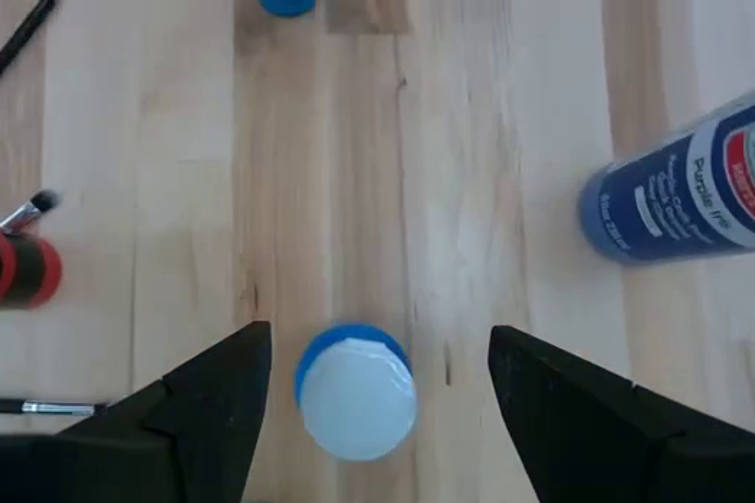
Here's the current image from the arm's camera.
To center the gripper on the blue bottle located at (x=700, y=200), go left or right? -> right
